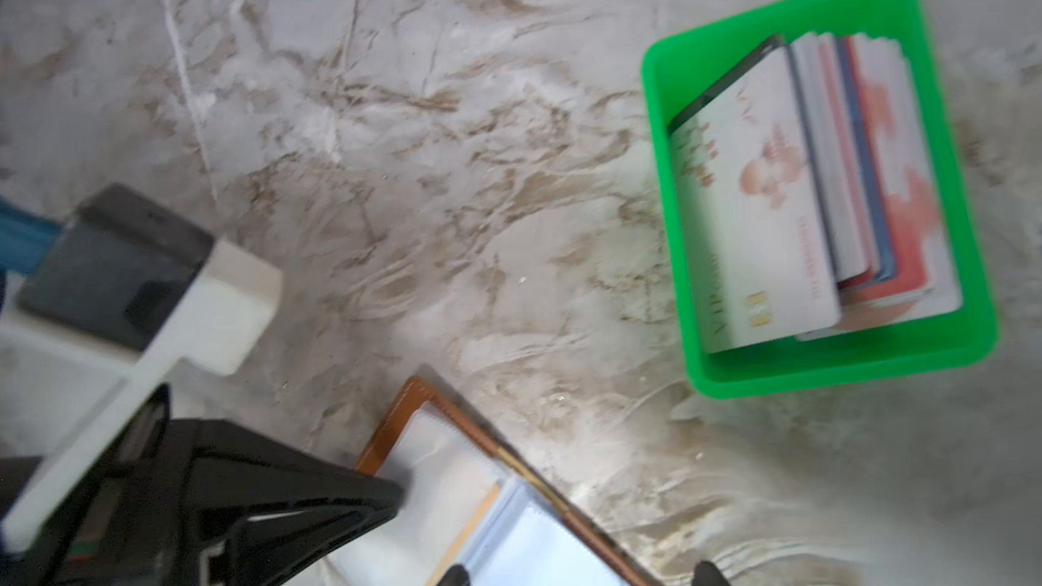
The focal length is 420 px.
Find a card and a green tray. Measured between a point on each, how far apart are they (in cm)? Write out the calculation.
Card: at (757, 249), depth ~ 15.5 cm
Green tray: at (942, 342), depth ~ 13.7 cm
Offset in the image plane ~ 6.3 cm
Depth offset = 15.5 - 13.7 = 1.8 cm
Straight-line distance = sqrt(offset in the image plane**2 + depth offset**2) = sqrt(6.3**2 + 1.8**2) = 6.6 cm
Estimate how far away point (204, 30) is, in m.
0.28
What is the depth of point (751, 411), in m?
0.18
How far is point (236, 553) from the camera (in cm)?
15.9
